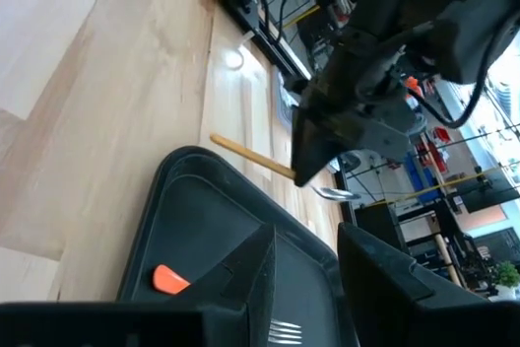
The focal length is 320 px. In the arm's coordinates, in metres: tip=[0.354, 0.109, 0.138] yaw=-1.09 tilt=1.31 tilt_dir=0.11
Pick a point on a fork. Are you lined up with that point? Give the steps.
Fork: pixel (286, 333)
Going straight down, the gripper lands at: (71, 325)
Error right in the picture ≈ 0.212 m
Error up in the picture ≈ 0.052 m (measured in the arm's xy plane; from this camera angle, the point appears below the landing spot)
Picture right, in the arm's axes = (cos(yaw), sin(yaw)) = (cos(-1.09), sin(-1.09)) = (0.462, -0.887)
Picture up, in the arm's axes = (-sin(yaw), cos(yaw)) = (0.887, 0.462)
Move = error right * picture right + error up * picture up = 0.212 * (0.462, -0.887) + 0.052 * (0.887, 0.462) = (0.144, -0.164) m
New position = tip + move = (0.354, 0.109) + (0.144, -0.164) = (0.498, -0.055) m
Distance to move = sqrt(0.144^2 + (-0.164)^2) = 0.218 m
Lined up (within 0.02 m)? 0.218 >= 0.02, so no
